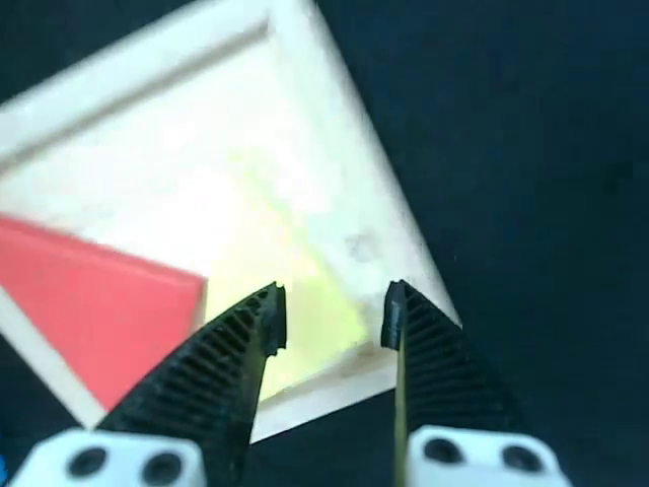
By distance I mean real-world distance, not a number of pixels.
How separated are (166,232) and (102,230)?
0.02 metres

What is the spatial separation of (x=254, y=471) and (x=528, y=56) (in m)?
0.16

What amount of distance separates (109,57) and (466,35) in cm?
9.4

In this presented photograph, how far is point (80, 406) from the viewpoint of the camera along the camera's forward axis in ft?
0.50

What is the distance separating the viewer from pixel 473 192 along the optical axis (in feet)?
0.46

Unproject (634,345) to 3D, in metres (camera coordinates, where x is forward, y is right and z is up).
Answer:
(0.162, 0.111, -0.038)

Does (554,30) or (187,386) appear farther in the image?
(554,30)

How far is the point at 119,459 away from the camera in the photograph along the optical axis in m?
0.07

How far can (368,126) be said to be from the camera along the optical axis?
130mm

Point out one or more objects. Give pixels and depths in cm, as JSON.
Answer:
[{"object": "red triangle", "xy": [102, 305], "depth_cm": 13.9}, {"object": "tray", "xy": [355, 183], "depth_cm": 13.4}]

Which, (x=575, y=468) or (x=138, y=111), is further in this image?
(x=575, y=468)

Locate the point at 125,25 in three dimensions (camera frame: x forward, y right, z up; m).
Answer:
(0.118, -0.049, 0.054)

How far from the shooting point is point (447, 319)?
110 millimetres

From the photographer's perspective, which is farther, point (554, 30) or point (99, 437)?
point (554, 30)

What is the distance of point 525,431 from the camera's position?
0.265 ft

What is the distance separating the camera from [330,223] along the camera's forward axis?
13.8cm

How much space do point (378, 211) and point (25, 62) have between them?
0.10 meters

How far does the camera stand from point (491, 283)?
0.492 feet
